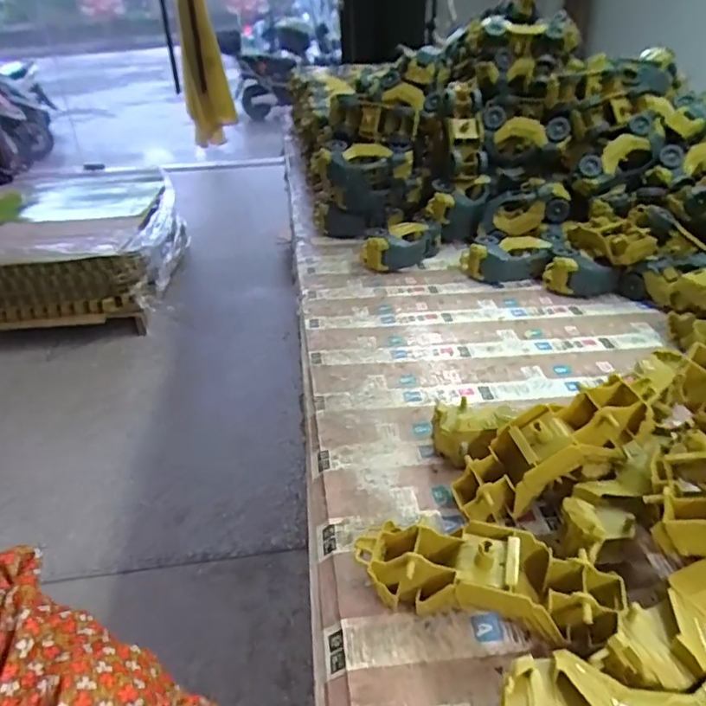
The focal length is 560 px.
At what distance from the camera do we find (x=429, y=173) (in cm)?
112.5

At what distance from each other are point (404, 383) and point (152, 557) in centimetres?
102.0

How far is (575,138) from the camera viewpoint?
1.008 meters

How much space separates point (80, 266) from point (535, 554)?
242.3 centimetres

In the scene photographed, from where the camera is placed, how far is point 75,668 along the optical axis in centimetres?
25.6

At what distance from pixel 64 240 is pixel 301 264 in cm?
204.0

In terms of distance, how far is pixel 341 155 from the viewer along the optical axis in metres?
1.072

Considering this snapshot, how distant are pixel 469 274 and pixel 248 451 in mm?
1052

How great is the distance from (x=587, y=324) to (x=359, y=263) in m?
0.397

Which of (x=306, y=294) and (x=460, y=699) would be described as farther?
(x=306, y=294)

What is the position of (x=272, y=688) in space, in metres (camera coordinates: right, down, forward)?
(-0.156, 0.647, 1.090)

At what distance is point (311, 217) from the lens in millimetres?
1225

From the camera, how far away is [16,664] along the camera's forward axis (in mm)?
254

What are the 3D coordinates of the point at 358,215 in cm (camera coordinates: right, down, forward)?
(1.1, -26.9, 110.8)

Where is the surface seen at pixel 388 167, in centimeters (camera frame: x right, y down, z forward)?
(6.7, -34.8, 105.9)

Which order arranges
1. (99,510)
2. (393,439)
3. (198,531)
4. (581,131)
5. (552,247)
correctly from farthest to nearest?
(99,510) → (198,531) → (581,131) → (552,247) → (393,439)

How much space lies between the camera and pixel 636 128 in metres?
0.967

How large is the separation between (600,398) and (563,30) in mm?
954

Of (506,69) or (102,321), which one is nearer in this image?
(506,69)

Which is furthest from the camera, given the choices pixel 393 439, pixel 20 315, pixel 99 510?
pixel 20 315

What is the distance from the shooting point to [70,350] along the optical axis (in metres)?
2.382

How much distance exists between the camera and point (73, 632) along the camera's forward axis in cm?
28.9

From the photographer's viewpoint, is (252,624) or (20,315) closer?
(252,624)
